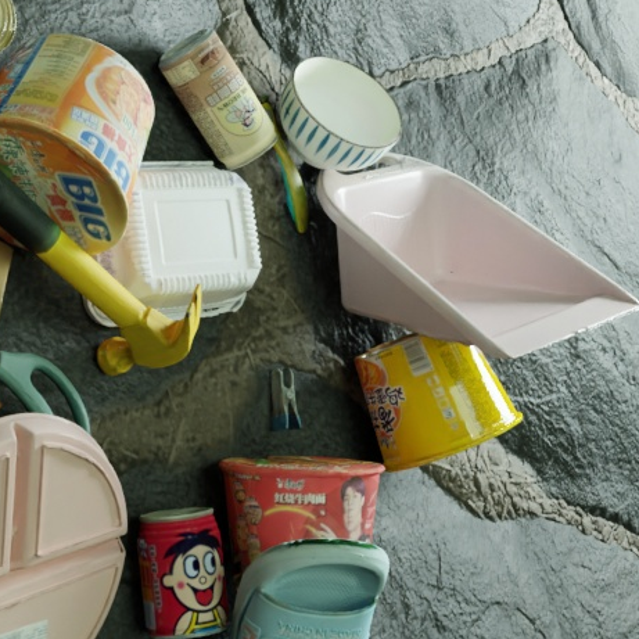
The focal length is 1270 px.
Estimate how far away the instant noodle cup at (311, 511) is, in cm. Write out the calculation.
Edges: (226, 514), (376, 514)
Physical size across the line of sight ≈ 12.4 cm
Size in the image = 376 - 226 = 150 px
Depth = focal length * physical size / size in the image = 1270 * 12.4 / 150 = 105.0 cm
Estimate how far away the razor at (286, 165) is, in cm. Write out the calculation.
Edges: (267, 101), (300, 234)
Physical size across the line of sight ≈ 12.7 cm
Size in the image = sqrt((300 - 267)^2 + (234 - 101)^2) = 137 px
Depth = focal length * physical size / size in the image = 1270 * 12.7 / 137 = 117.7 cm
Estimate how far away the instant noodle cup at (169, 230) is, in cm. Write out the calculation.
Edges: (97, 257), (261, 257)
Physical size across the line of sight ≈ 13.8 cm
Size in the image = 261 - 97 = 164 px
Depth = focal length * physical size / size in the image = 1270 * 13.8 / 164 = 106.9 cm
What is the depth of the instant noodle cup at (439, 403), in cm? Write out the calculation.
Edges: (381, 457), (521, 412)
Physical size across the line of sight ≈ 13.6 cm
Size in the image = sqrt((521 - 381)^2 + (457 - 412)^2) = 147 px
Depth = focal length * physical size / size in the image = 1270 * 13.6 / 147 = 117.5 cm
